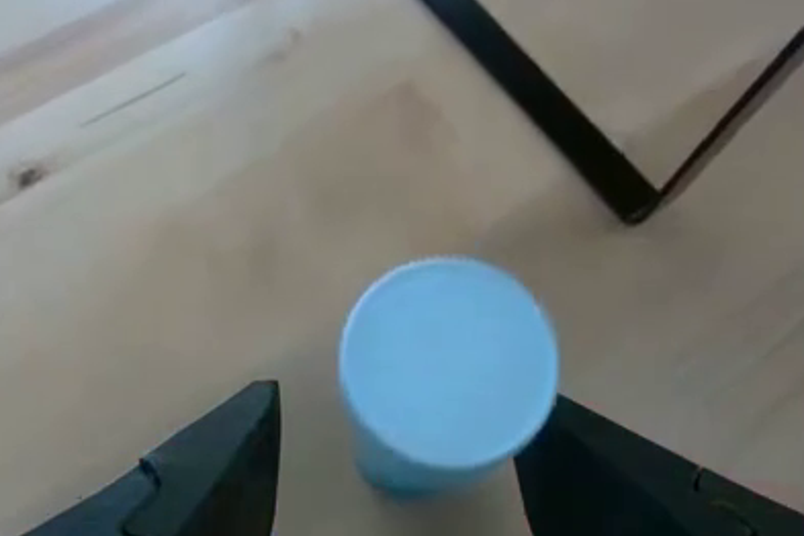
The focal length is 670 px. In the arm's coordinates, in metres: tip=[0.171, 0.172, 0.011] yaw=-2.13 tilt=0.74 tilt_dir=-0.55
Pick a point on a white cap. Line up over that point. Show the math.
White cap: pixel (447, 369)
Where the gripper would land: (409, 416)
Offset right in the image ≈ 0.002 m
Offset up in the image ≈ -0.002 m
Image right, in the arm's axes = (cos(yaw), sin(yaw)) = (cos(-2.13), sin(-2.13)) = (-0.531, -0.848)
Image up, in the arm's axes = (-sin(yaw), cos(yaw)) = (0.848, -0.531)
Move = offset right × image right + offset up × image up = 0.002 × (-0.531, -0.848) + (-0.002) × (0.848, -0.531) = (-0.003, -0.001) m
Goal = tip + move = (0.171, 0.172) + (-0.003, -0.001) = (0.168, 0.171) m
Length of the move = √((-0.003)² + (-0.001)²) = 0.003 m
Lined up already (within 0.02 m)? 0.003 < 0.02, so yes
